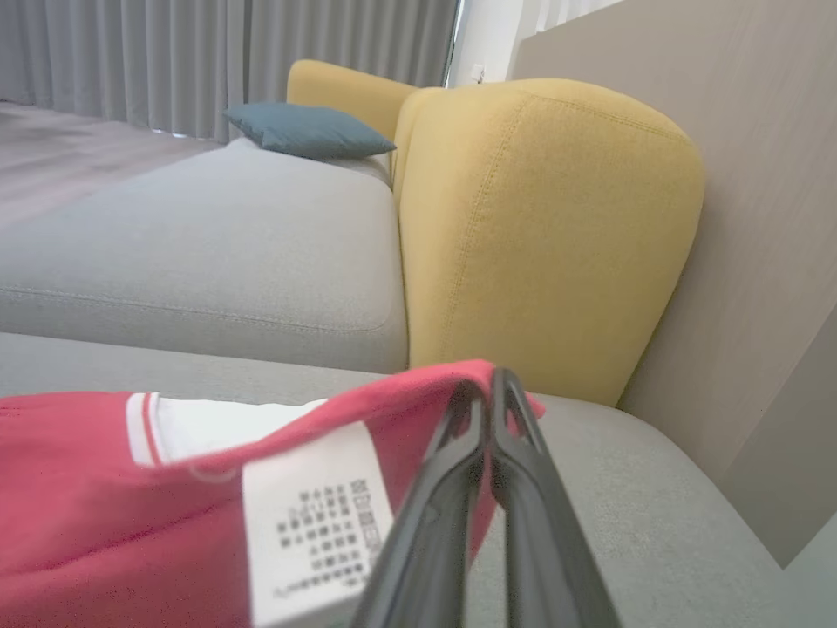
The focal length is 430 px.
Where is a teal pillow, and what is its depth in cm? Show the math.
Position in the image: (305, 132)
Opposite edges: (231, 123), (388, 140)
Span in the image = √((388 − 231)² + (140 − 123)²) = 158 px
Physical span ≈ 56.6 cm
Depth = focal length × physical span ÷ span in the image = 430 × 56.6 ÷ 158 = 154.0 cm
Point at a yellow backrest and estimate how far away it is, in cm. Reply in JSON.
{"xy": [549, 177], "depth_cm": 44.9}
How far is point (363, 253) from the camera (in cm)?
76.6
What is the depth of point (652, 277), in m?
0.530
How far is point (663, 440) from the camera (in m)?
0.480
